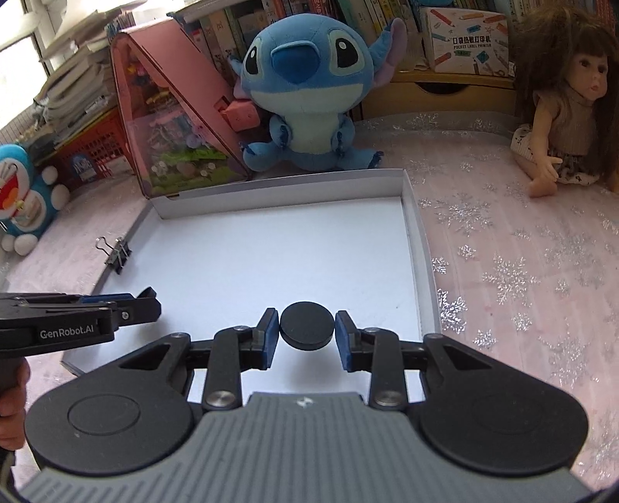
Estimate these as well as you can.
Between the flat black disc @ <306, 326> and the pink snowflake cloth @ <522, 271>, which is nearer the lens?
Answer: flat black disc
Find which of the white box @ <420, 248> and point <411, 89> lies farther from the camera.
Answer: point <411, 89>
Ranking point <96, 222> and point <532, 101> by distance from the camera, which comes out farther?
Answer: point <96, 222>
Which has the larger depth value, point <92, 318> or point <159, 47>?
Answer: point <159, 47>
